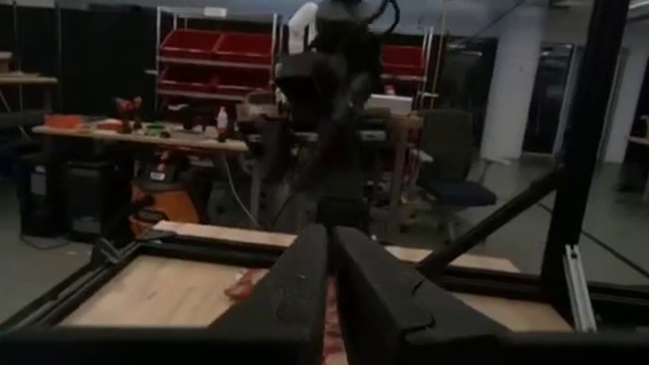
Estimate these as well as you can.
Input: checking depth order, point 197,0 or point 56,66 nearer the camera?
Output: point 56,66
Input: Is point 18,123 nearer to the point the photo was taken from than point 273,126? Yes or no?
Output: no
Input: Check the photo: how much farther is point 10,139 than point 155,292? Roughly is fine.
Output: about 2.9 m
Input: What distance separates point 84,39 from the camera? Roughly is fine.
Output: about 3.6 m
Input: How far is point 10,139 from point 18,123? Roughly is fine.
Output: about 0.2 m
